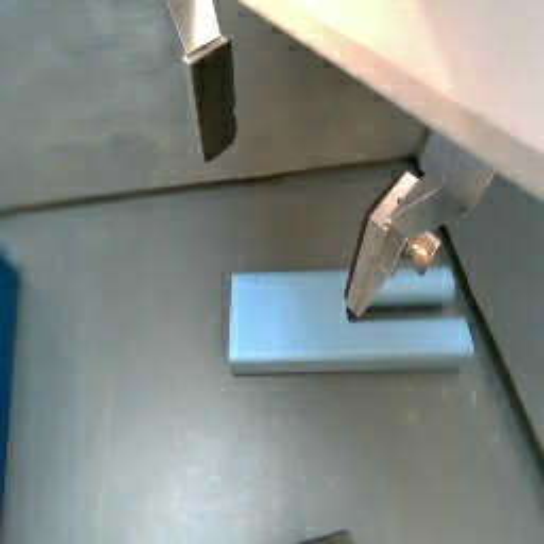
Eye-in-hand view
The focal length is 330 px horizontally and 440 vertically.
The camera is separated from the surface at column 338, row 479 by 190mm.
The depth of the surface at column 402, row 115 exceeds that of the surface at column 483, row 111 by 221mm.
Between the surface at column 398, row 498 and the surface at column 134, row 149, the one that lies farther from the camera is the surface at column 134, row 149.
The surface at column 479, row 328 appears at a camera distance of 227mm.
